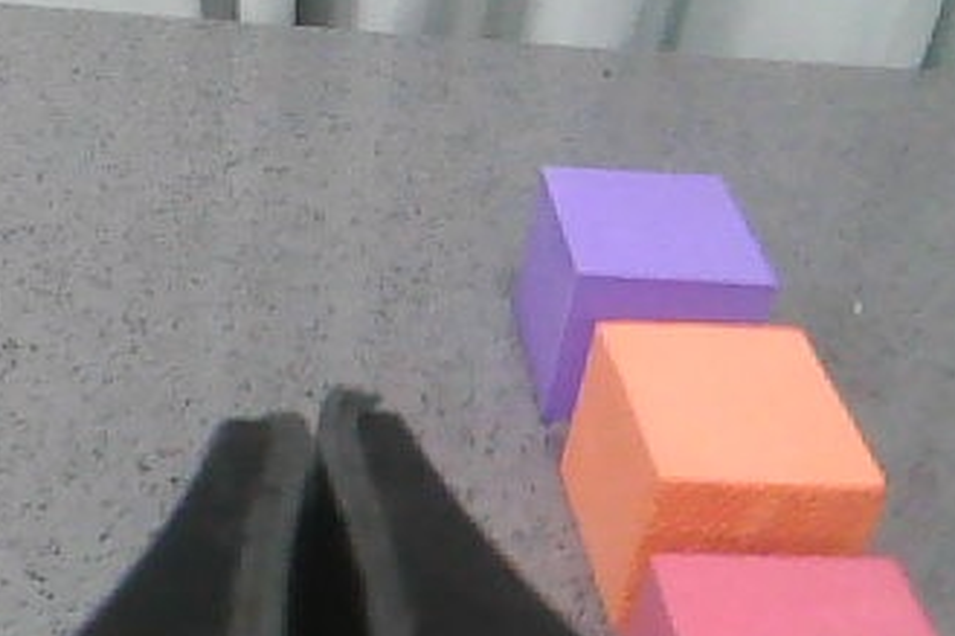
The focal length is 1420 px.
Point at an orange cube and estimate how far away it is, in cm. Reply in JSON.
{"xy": [715, 434], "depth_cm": 36.5}
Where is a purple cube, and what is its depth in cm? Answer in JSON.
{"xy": [631, 245], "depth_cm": 43.6}
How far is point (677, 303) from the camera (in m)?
0.43
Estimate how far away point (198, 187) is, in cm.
54.9
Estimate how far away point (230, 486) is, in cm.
10.2
